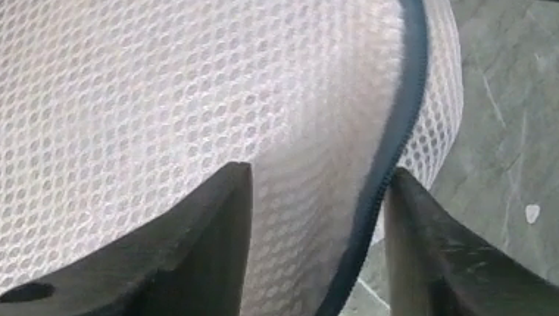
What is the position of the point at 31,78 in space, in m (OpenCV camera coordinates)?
(-0.067, -0.022, 0.180)

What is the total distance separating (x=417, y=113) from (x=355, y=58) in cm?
2.0

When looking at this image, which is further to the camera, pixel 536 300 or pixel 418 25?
pixel 418 25

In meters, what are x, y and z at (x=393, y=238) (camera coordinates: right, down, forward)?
(0.023, 0.016, 0.125)

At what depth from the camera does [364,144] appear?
147 mm

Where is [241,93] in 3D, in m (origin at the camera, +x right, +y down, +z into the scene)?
(-0.009, -0.016, 0.159)

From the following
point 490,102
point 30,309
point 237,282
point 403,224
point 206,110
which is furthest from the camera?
point 490,102

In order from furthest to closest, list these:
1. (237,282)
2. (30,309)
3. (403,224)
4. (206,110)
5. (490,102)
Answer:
(490,102) → (206,110) → (237,282) → (403,224) → (30,309)

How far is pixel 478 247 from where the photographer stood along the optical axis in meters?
0.09

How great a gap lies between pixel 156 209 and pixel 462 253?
9.4 centimetres

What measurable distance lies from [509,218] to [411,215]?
25.0cm

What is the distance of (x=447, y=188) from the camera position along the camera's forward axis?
32.7 centimetres

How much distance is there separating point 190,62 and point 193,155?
2.4cm

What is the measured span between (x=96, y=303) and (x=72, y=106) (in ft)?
0.37

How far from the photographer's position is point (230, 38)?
0.525 feet

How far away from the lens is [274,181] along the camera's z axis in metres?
0.16

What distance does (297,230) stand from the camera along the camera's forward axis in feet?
0.51

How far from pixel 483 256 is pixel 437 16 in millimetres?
100

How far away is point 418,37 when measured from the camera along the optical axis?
0.472ft

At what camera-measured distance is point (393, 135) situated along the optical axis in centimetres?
14.3

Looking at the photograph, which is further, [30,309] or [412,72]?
[412,72]

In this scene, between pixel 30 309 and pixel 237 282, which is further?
pixel 237 282

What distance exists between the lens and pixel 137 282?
82 millimetres
